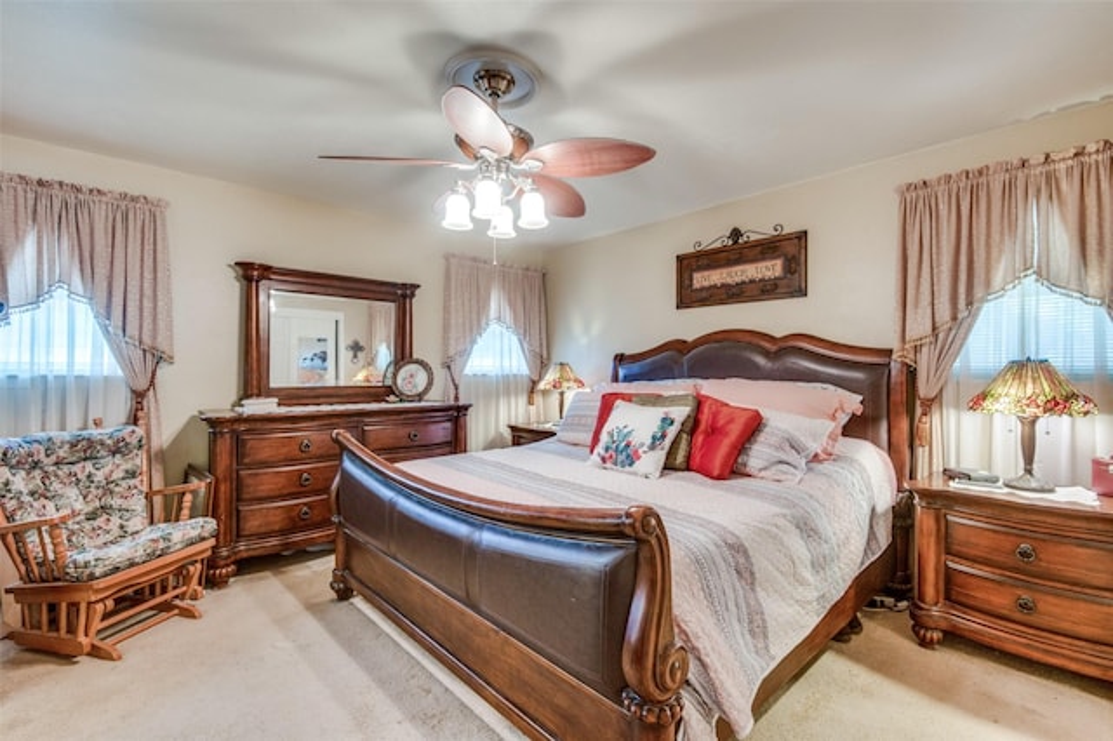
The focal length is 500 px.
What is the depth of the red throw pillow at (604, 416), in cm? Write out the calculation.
Endpoints: (631, 394), (589, 450)
Actual size ~ 41.9 cm
Size in pixels = sqrt((631 - 589)**2 + (450 - 394)**2) = 70 px
Depth = focal length * actual size / size in pixels = 500 * 41.9 / 70 = 299.3 cm
